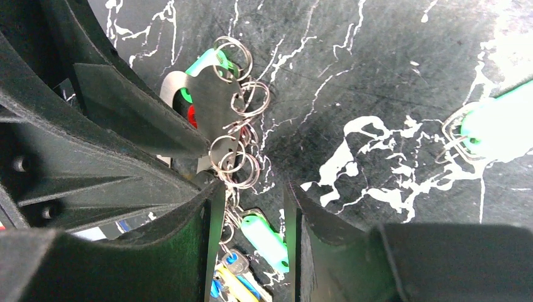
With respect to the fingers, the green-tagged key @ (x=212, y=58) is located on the left.
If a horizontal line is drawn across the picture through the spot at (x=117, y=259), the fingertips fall above it.
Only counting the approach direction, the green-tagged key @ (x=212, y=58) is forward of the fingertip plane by 7 cm.
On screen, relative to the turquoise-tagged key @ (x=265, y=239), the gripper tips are higher.
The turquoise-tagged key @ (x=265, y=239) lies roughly 6 cm from the fingertips.
